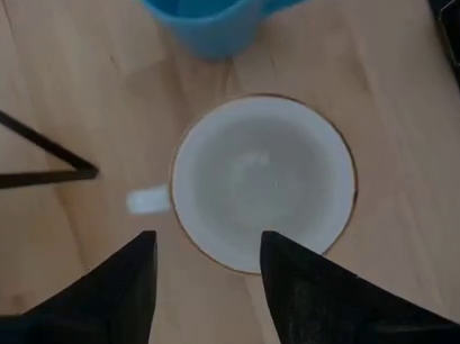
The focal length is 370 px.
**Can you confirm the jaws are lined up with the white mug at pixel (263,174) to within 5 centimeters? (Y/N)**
Y

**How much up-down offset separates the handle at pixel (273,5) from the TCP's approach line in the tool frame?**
Up 8.9 centimeters

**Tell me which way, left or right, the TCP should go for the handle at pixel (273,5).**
Right

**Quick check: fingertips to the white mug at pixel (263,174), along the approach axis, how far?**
8.3 centimeters

